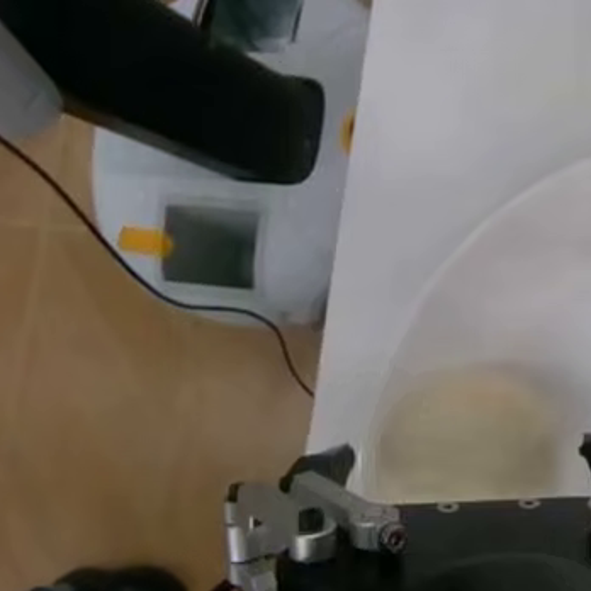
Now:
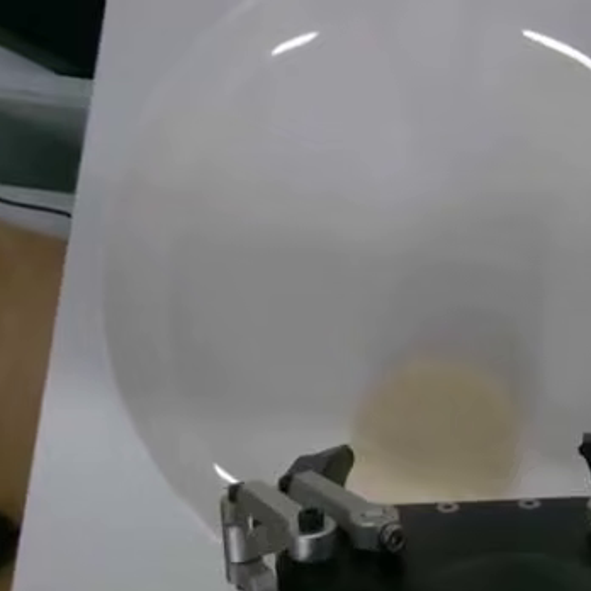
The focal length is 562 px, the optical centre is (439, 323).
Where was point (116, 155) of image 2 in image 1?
[356, 355]
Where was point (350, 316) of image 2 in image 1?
out of view
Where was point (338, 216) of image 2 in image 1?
out of view
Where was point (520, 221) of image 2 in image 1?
out of view
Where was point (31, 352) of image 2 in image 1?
[202, 425]
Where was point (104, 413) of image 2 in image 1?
out of view
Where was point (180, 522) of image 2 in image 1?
out of view
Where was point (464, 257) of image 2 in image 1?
out of view
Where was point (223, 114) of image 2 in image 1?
[472, 320]
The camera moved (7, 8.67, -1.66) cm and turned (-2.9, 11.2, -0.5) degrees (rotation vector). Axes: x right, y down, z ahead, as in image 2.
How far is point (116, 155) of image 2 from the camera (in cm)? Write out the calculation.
Same point in image 1: (356, 355)
Lens distortion: small
Without the rotation = (356, 355) rotated by (2.9, -11.2, 0.5) degrees = (239, 326)
Shift in y = 326 − 155 = 171 px
Pixels from centre = 326 − 323 = 3 px
Depth = (focal length × move down − pixels from centre × move ahead) ÷ shift = (562 × 8.67 − 3 × (-1.66)) ÷ 171 = (4872.54 − (-4.98)) ÷ 171 = 4877.52 ÷ 171 = 28.5 cm
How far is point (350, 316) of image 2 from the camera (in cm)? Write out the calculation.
Same point in image 1: out of view, so can't triangulate
Depth by eye ≈ 28.1 cm
